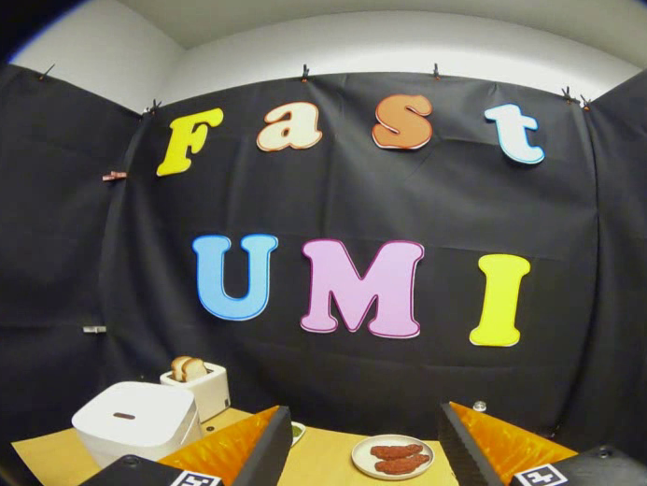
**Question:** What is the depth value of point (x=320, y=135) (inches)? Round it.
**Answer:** 38

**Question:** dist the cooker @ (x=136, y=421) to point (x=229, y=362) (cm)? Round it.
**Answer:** 54

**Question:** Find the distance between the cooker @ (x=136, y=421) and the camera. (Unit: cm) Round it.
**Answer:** 40

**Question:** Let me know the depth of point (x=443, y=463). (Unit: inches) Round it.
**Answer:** 19

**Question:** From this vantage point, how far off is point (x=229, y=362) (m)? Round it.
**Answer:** 0.93

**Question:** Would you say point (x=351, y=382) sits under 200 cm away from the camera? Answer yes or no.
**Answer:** yes

